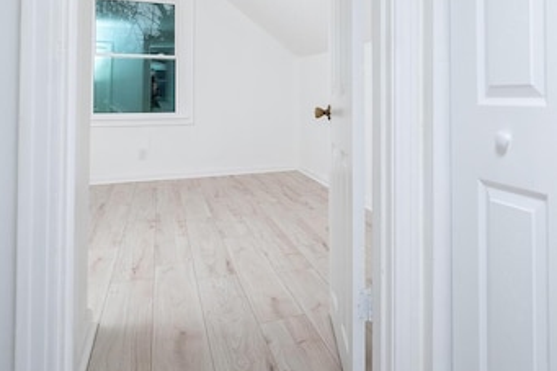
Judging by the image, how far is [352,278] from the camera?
1223 millimetres

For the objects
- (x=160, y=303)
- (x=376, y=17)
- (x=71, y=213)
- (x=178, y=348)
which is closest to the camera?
(x=71, y=213)

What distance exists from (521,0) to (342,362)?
3.90ft

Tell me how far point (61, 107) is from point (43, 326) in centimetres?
39

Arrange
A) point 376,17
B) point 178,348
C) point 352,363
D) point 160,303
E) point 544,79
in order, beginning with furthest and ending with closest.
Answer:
point 160,303
point 178,348
point 352,363
point 376,17
point 544,79

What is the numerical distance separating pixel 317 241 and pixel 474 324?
1.77 m

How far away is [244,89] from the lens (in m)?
5.13

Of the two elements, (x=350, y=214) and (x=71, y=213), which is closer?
(x=71, y=213)

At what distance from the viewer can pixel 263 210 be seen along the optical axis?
3.56 metres

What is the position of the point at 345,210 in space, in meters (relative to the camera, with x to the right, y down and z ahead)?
(0.21, 0.07, 1.31)

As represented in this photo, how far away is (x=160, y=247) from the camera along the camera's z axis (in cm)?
280

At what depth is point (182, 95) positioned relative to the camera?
4990 millimetres

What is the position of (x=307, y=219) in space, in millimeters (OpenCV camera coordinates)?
(242, 234, 3211)

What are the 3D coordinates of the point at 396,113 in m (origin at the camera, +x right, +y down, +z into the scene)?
(0.29, -0.18, 1.00)

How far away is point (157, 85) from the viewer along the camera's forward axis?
4.97 meters

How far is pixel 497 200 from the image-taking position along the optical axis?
0.87 metres

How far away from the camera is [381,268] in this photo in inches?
43.0

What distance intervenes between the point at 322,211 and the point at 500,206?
8.36 feet

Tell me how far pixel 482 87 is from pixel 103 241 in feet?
8.68

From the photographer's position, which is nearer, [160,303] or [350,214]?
[350,214]

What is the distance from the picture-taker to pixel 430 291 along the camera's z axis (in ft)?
3.47

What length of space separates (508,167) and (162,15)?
4828mm

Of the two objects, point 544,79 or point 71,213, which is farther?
point 71,213
